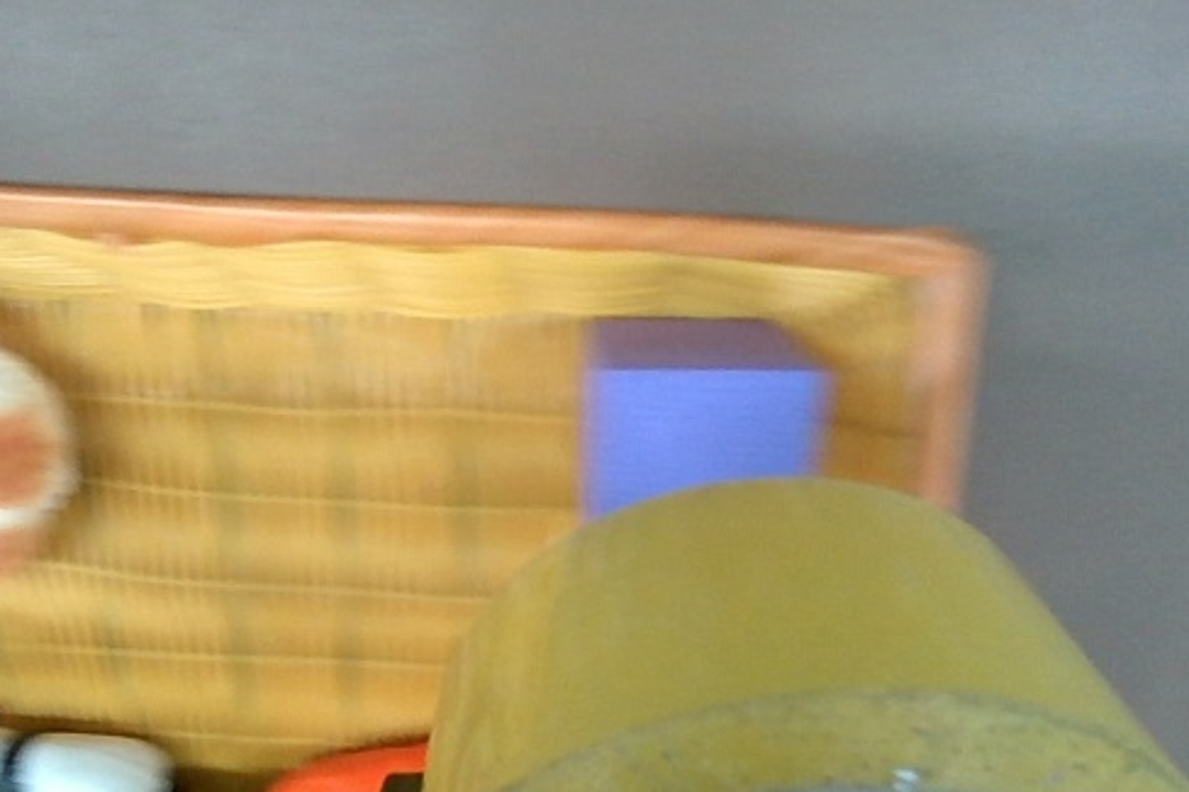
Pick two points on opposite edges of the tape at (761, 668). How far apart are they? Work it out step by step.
True size ≈ 9.2 cm
Edges: (427, 782), (1187, 782)
Apparent size = 1187 - 427 = 760 px
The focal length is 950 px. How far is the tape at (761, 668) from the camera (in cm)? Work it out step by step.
Distance from the camera = focal length * true size / apparent size = 950 * 9.2 / 760 = 11.5 cm
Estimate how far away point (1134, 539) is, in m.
0.341
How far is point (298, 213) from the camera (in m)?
0.246
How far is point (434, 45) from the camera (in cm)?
28.6
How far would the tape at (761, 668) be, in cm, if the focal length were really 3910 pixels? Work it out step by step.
Distance from the camera = focal length * true size / apparent size = 3910 * 9.2 / 760 = 47.3 cm
